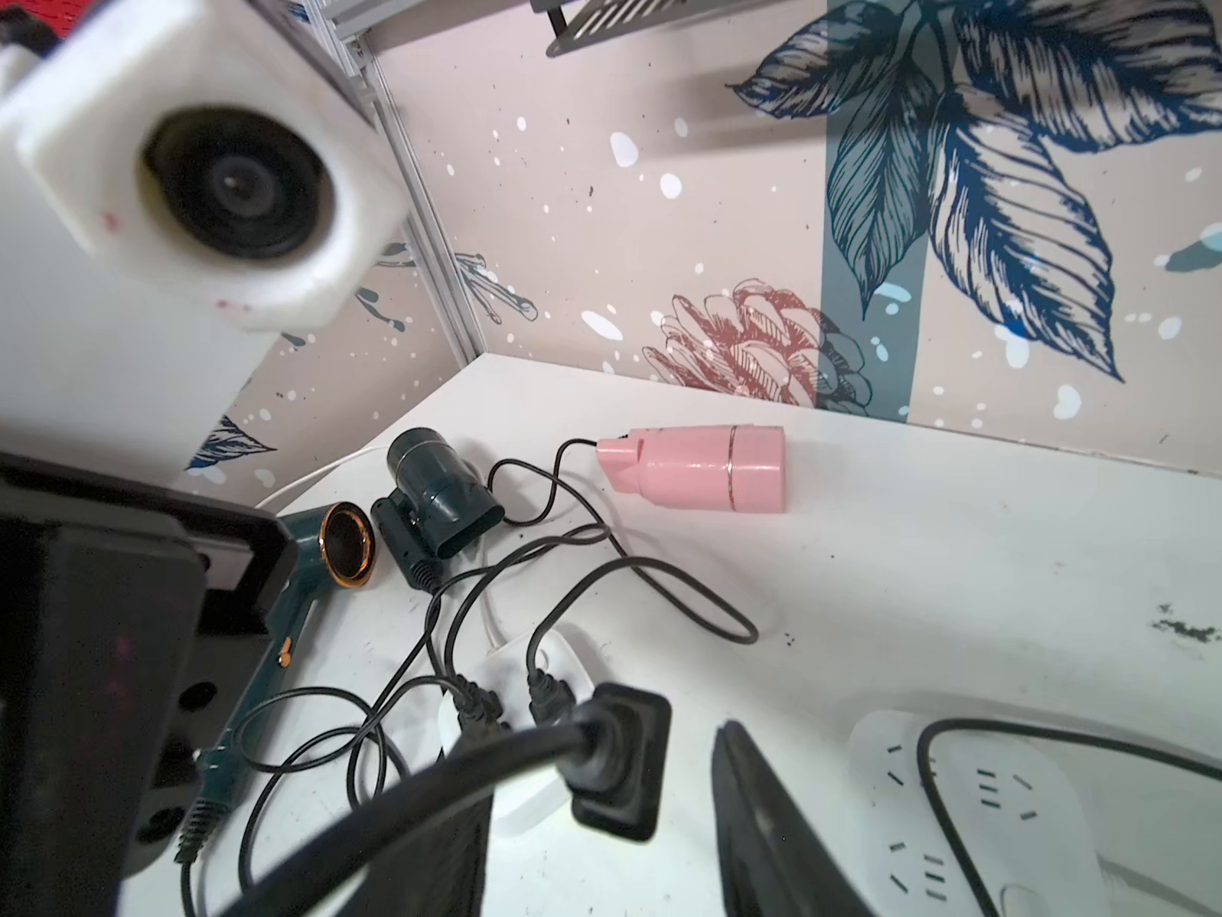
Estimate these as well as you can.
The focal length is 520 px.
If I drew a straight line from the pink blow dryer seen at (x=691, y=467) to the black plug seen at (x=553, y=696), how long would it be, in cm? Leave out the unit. 19.7
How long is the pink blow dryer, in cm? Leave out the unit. 15.4
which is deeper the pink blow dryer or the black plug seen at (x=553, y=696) pink blow dryer
